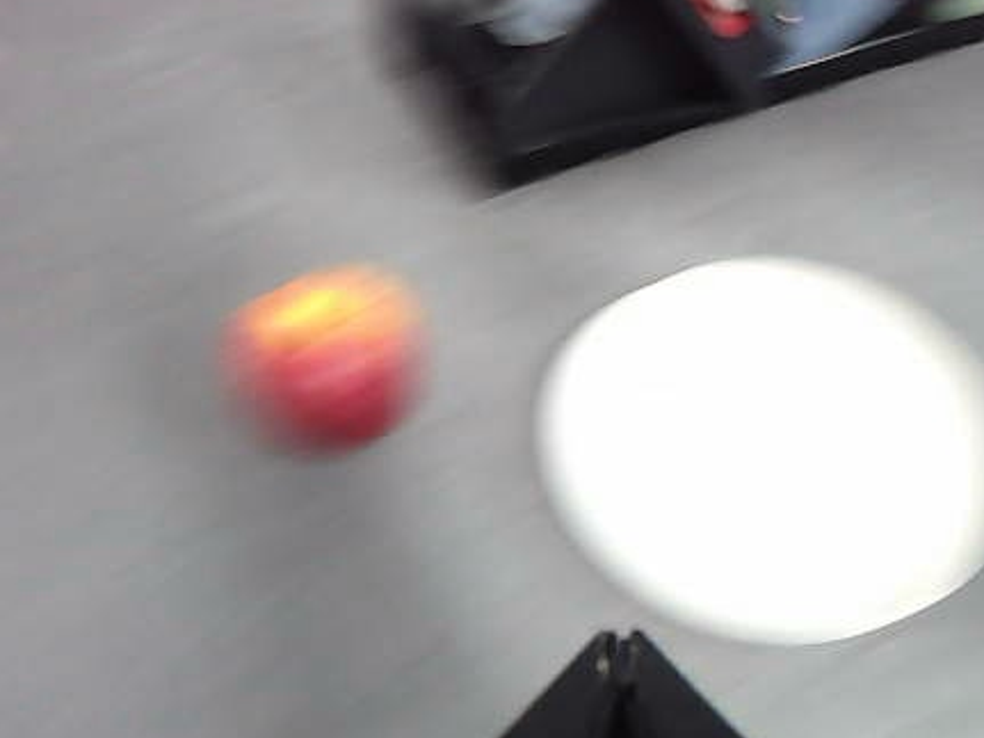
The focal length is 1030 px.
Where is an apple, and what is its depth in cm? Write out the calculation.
Location: (325, 353)
Opposite edges: (323, 273), (323, 448)
Size in pixels = 448 - 273 = 175 px
Physical size ≈ 7.6 cm
Depth = focal length × physical size / size in pixels = 1030 × 7.6 / 175 = 44.7 cm
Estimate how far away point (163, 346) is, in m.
0.494
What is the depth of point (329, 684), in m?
0.420
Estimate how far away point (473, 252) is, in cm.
54.6
